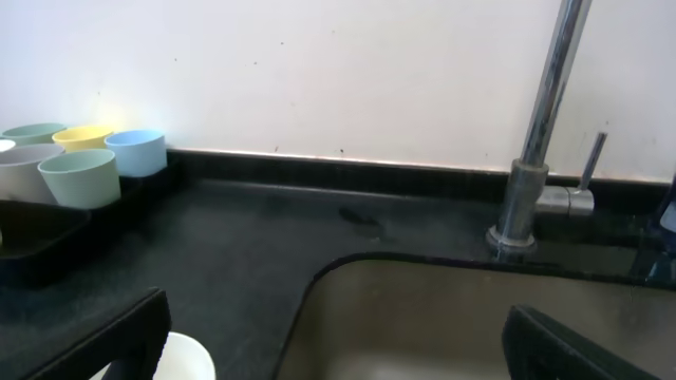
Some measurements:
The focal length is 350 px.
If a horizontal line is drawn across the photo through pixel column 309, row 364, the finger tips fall above it.
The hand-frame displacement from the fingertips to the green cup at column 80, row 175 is 29 cm to the left, 9 cm down and 27 cm forward.
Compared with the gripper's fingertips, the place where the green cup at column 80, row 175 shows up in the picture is higher.
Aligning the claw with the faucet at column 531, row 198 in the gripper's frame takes 20 cm to the right and 10 cm down.
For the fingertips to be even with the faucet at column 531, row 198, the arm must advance 26 cm.
